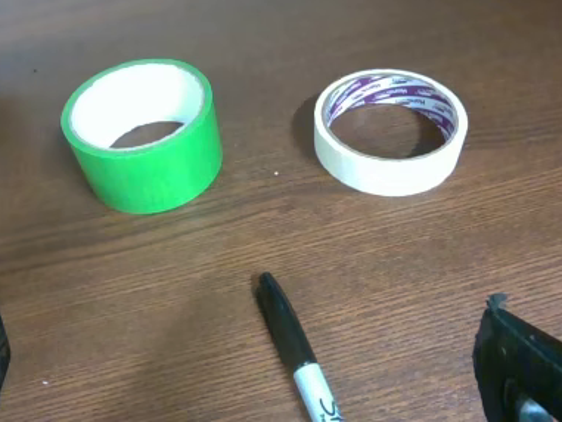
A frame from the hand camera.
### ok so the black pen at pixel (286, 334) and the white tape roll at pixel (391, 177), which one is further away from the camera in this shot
My answer is the white tape roll.

